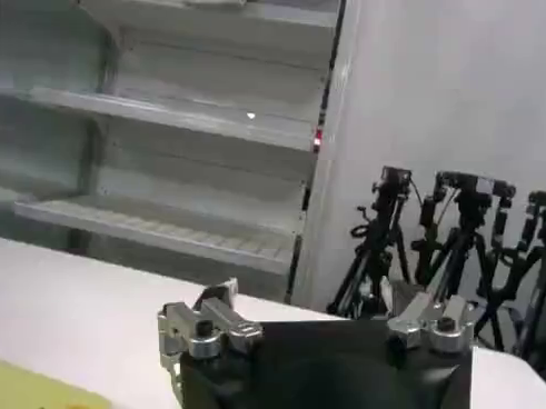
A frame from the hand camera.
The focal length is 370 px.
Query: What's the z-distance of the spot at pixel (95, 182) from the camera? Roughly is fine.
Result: 1.6 meters
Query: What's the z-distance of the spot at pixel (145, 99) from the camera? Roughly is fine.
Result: 1.5 meters
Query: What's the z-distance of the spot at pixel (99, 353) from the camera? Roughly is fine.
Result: 0.4 meters
